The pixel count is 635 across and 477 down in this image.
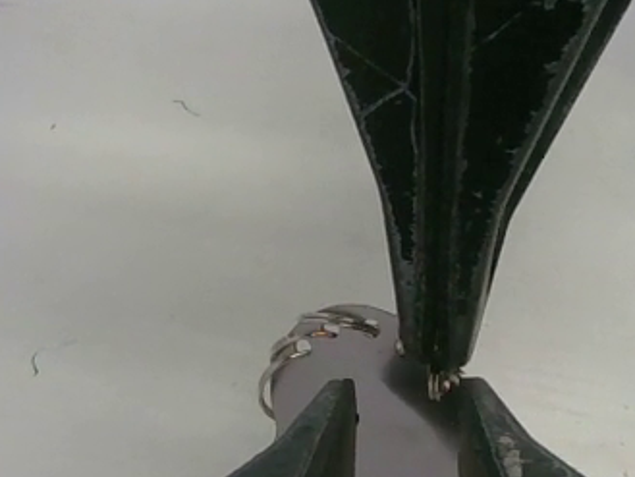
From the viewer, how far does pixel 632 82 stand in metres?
0.328

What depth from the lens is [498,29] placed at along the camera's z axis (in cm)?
8.7

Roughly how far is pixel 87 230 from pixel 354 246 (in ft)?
0.343

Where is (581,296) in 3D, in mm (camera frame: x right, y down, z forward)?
(94, 20, 257)

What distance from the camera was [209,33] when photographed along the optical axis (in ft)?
1.258

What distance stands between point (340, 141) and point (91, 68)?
132mm

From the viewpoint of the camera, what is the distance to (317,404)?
0.125m

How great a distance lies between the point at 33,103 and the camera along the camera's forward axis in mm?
363

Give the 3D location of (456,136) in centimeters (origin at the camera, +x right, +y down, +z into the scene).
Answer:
(1.9, -1.3, 10.0)

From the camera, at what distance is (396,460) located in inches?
6.08

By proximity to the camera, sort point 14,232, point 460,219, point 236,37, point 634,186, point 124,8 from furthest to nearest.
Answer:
point 124,8, point 236,37, point 14,232, point 634,186, point 460,219

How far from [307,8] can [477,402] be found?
30.4 cm

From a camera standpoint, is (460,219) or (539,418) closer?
(460,219)

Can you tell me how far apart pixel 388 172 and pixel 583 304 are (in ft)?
0.566

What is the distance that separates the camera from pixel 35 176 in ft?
1.083

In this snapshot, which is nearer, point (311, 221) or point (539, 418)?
point (539, 418)

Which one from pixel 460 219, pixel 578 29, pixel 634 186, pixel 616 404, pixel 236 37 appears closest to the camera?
pixel 578 29

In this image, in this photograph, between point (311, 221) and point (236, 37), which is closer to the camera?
point (311, 221)

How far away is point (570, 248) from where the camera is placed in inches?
10.69

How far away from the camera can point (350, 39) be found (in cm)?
9.5

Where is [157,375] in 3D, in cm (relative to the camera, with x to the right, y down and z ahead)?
(-5.3, 4.6, 25.8)

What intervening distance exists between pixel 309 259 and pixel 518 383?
90 mm

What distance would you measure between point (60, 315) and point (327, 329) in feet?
0.493
